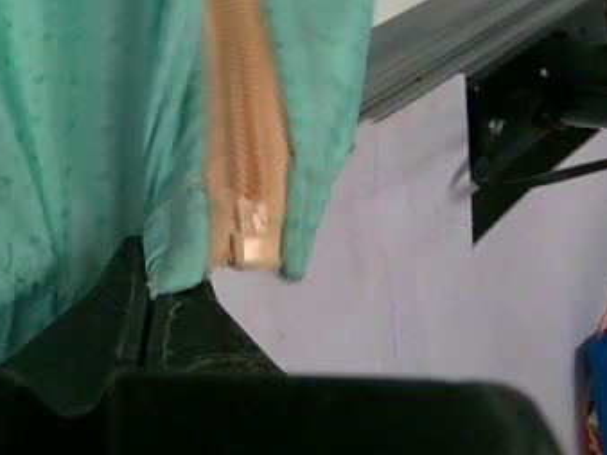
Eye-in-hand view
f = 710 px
Q1. between the surface at column 444, row 40 and the surface at column 63, row 60 which is further from camera
A1. surface at column 444, row 40

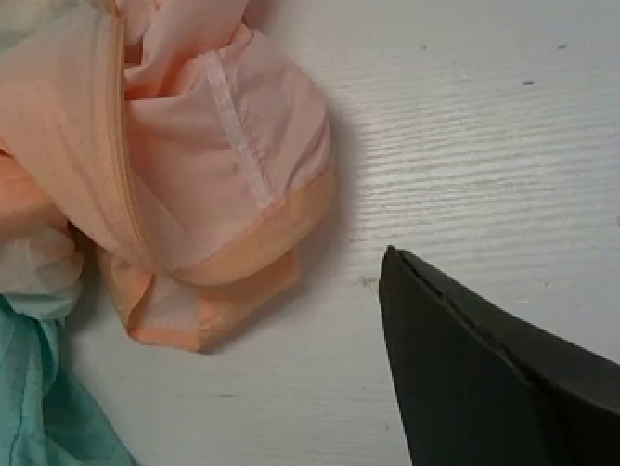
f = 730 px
Q2. between the surface at column 86, row 103 and the surface at column 271, row 320 which is further from camera
A2. surface at column 271, row 320

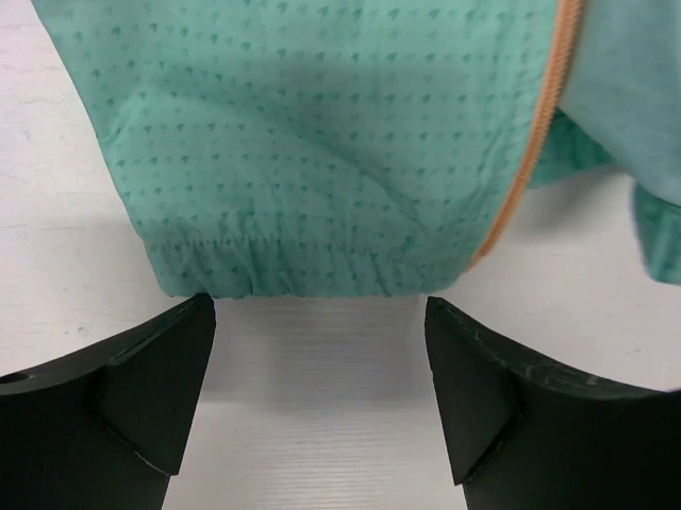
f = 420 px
Q3. between the surface at column 433, row 291 and the surface at column 442, row 87 which is further from camera
A3. surface at column 433, row 291

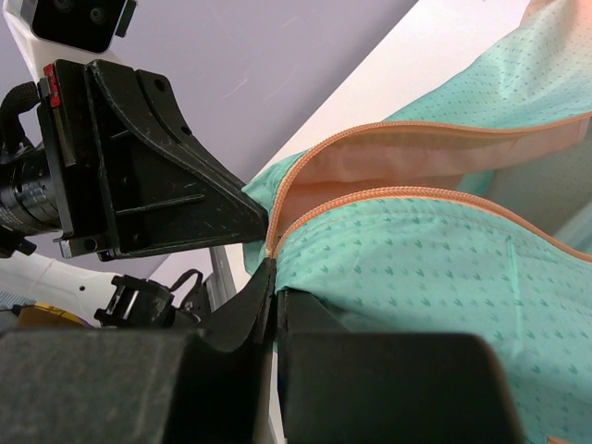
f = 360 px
Q4. between the surface at column 178, row 261 and the surface at column 297, row 318 which is further from camera
A4. surface at column 178, row 261

